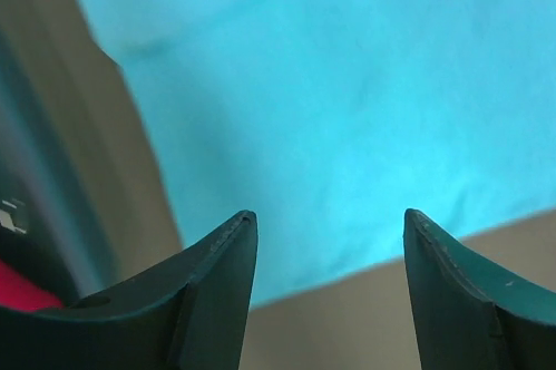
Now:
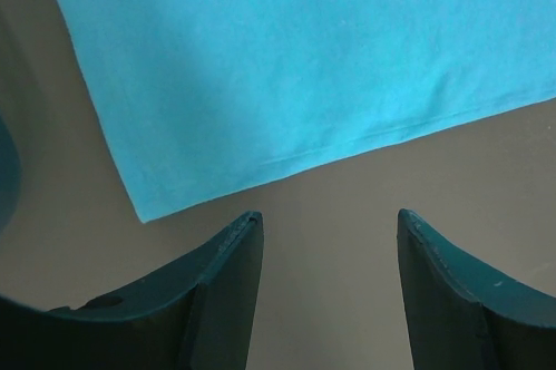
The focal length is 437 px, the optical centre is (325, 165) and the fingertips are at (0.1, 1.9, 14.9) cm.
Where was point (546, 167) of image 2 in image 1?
out of view
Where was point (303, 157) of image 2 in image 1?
[346, 262]
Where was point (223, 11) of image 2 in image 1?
[279, 146]
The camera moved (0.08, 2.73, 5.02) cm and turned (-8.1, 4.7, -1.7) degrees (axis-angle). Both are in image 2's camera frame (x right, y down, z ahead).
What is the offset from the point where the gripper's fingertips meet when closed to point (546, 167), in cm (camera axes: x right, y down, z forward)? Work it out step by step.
Match in image 1: out of view, so can't triangulate
Depth by eye ≈ 25.4 cm
Right of the camera ≈ 13.0 cm
Down from the camera ≈ 0.1 cm
Offset = (right, down, depth) − fingertips = (13.0, 0.1, 25.4) − (0.1, 1.9, 14.9) = (12.9, -1.8, 10.5) cm
Between the fingers? no
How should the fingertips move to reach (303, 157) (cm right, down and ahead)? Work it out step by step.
Match in image 1: (346, 262)
Lens distortion: small
Without the rotation = (346, 262) rotated by (8.1, -4.7, 1.7) degrees = (308, 199)
Shift in y = 199 − 157 = 42 px
Pixels from centre = 199 − 165 = 34 px
Depth = (focal length × move down − pixels from centre × move ahead) / shift = (437 × 2.73 − 34 × 5.02) / 42 = (1193.01 − 170.68) / 42 = 1022.33 / 42 = 24.3 cm
Right of the camera = (x − centre x) × depth / focal length = (303 − 325) × 24.3 / 437 = -1.2 cm
Down from the camera = (y − centre y) × depth / focal length = (157 − 165) × 24.3 / 437 = -0.4 cm
Offset = (right, down, depth) − fingertips = (-1.2, -0.4, 24.3) − (0.1, 1.9, 14.9) = (-1.3, -2.3, 9.4) cm
Between the fingers? no
